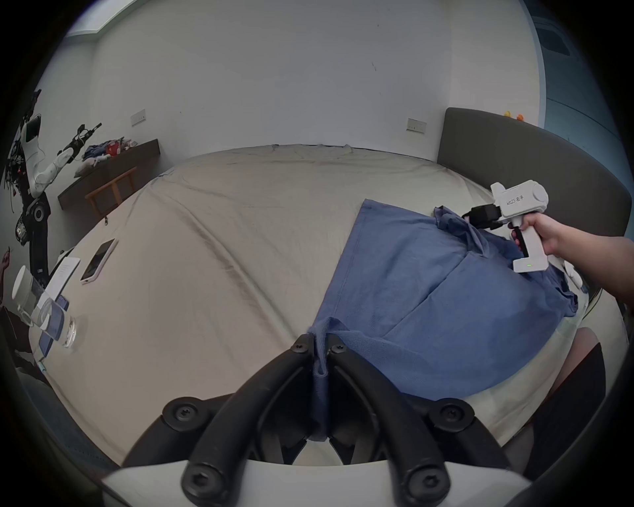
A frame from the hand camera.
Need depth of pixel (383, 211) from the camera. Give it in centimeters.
39.6 centimeters

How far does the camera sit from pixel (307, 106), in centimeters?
99.3 centimeters

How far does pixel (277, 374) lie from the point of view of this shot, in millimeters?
66 millimeters

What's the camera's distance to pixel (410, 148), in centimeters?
120.7 centimeters

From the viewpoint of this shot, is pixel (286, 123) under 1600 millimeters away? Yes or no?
Yes

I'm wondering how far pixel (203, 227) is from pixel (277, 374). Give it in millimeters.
365 millimeters

